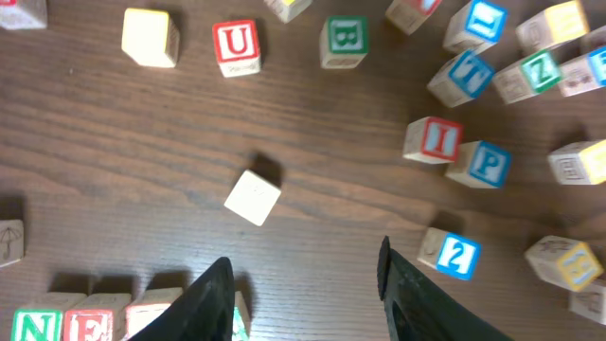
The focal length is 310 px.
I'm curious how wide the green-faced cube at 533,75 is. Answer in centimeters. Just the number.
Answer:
3.1
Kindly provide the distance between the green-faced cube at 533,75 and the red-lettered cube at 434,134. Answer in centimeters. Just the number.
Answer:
10.0
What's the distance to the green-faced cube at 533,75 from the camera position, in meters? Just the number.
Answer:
0.246
